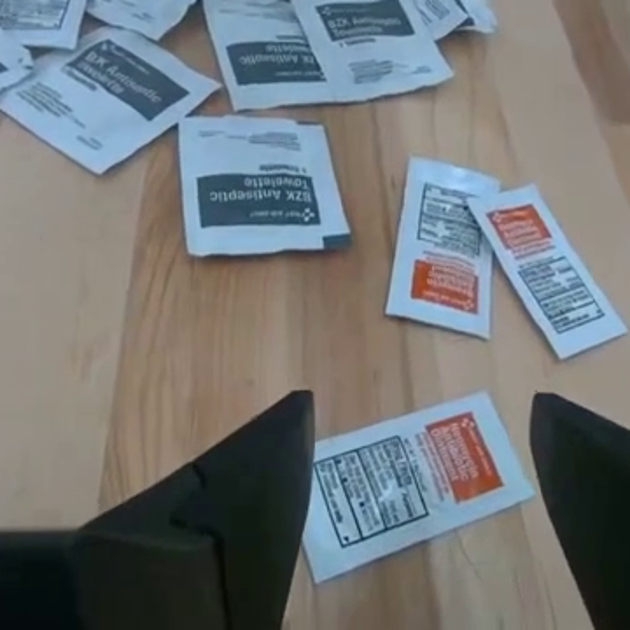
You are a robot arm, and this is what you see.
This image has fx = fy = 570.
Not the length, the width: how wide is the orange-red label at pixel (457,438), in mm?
Approximately 14 mm.
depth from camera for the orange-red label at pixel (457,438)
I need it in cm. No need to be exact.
Estimated at 16 cm.
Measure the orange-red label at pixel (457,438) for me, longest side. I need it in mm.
It comes to about 22 mm.
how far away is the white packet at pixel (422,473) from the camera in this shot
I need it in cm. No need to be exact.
I'd say 15 cm.
